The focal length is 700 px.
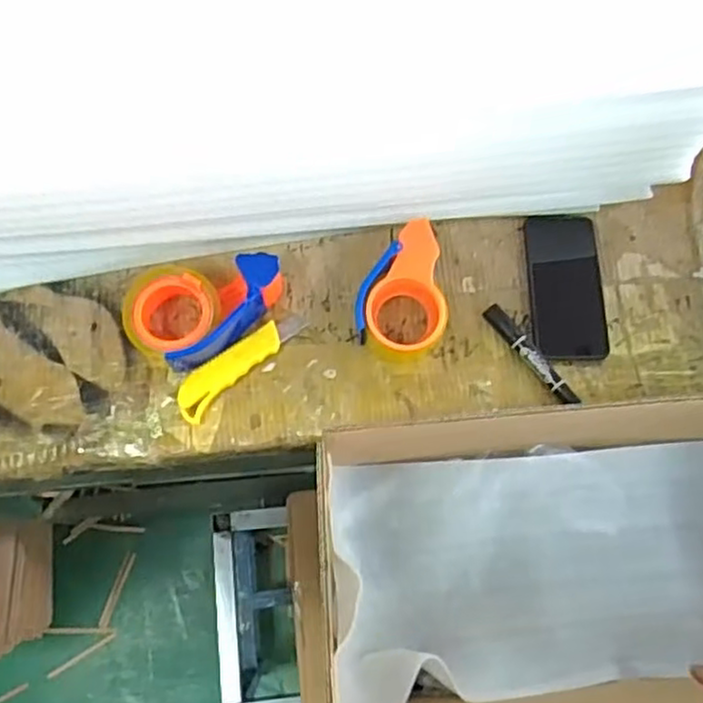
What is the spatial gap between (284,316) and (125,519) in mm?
846

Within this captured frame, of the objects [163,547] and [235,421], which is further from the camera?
[163,547]

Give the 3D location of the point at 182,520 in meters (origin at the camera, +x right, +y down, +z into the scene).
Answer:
(-0.340, 0.340, 1.405)

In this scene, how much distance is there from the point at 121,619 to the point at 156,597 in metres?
0.08

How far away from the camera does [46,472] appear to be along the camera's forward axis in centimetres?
67.9

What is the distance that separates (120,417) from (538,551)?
1.550 ft

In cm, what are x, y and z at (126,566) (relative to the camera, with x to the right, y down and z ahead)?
(-44.6, 42.6, 138.8)

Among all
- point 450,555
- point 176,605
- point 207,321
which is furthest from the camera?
point 176,605

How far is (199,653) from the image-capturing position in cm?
135.8

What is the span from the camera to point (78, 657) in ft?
4.38

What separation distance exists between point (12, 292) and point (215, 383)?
0.774ft

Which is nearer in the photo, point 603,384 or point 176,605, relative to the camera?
point 603,384

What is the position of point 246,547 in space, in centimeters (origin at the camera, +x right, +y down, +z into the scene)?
(-19.4, 36.2, 129.6)

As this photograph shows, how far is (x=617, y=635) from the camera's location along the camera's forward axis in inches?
30.42

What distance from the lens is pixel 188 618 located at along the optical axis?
1373 mm

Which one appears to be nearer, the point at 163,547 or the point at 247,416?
the point at 247,416

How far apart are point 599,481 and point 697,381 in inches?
6.02

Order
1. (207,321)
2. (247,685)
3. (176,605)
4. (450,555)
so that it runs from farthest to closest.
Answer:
(176,605) → (247,685) → (450,555) → (207,321)

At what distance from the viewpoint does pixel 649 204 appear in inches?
31.41

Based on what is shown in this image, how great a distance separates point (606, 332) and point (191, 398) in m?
0.44

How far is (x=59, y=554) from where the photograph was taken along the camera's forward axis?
1.39 meters

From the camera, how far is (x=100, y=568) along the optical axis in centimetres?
138.5

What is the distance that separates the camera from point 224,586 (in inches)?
40.95
